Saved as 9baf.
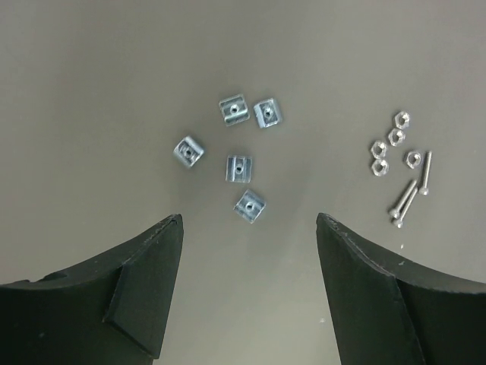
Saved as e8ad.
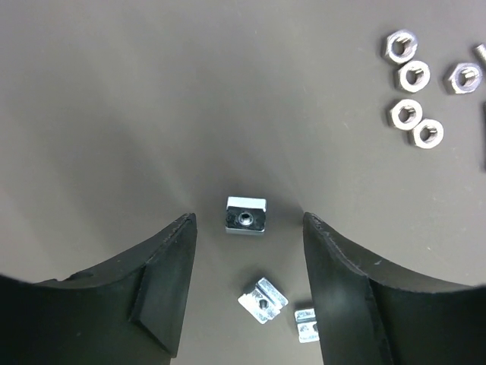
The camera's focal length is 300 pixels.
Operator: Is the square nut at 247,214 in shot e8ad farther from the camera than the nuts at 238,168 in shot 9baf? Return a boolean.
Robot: False
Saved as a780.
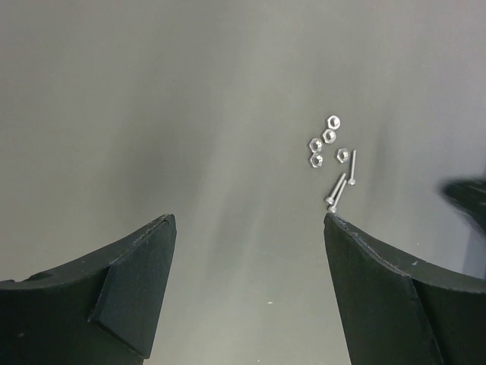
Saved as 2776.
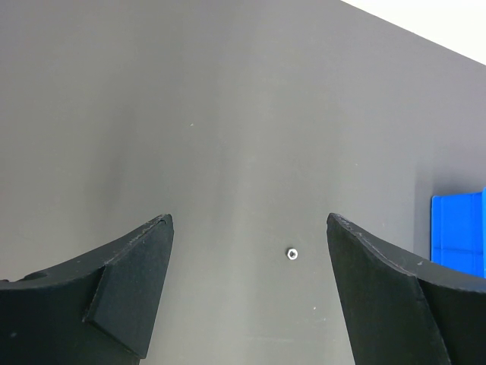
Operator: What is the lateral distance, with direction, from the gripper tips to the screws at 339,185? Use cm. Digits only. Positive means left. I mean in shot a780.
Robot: -9.0
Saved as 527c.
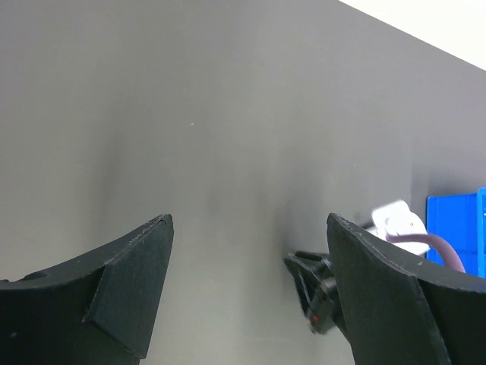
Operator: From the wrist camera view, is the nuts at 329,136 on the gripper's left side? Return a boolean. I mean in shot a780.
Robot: False
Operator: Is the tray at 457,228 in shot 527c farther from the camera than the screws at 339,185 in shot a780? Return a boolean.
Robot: True
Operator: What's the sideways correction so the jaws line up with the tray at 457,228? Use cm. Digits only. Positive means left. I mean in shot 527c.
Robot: -30.9
